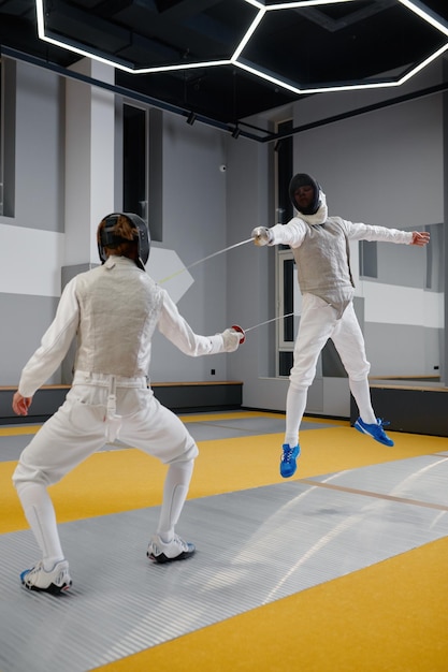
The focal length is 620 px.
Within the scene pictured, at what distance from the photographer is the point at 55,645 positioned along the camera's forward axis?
1.54 meters

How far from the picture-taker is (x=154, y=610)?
1761mm

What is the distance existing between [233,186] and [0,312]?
358cm

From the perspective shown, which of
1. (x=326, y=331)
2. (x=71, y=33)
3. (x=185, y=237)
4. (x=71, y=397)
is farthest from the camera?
(x=185, y=237)

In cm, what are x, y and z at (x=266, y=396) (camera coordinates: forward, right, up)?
(780, 54, -76)

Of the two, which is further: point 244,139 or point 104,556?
point 244,139

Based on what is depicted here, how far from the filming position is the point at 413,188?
652cm

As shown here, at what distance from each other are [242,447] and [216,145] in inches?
192

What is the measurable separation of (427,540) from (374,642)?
3.24ft

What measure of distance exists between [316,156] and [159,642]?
6672 millimetres

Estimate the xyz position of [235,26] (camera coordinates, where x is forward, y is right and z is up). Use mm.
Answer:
(6355, 121, 3161)

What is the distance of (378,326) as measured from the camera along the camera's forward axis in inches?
257

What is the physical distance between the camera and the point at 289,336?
8000 millimetres

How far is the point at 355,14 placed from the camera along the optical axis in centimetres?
585

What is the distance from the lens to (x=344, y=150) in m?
7.15

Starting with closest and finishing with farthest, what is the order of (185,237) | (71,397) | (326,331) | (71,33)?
(71,397) < (326,331) < (71,33) < (185,237)

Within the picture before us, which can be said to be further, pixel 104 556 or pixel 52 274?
pixel 52 274

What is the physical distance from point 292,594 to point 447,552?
748 mm

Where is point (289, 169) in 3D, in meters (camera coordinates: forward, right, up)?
(8.11, 0.85, 2.17)

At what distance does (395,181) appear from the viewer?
6672 mm

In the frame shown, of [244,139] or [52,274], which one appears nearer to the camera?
[52,274]

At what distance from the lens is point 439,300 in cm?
626

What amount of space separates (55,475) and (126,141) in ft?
21.5
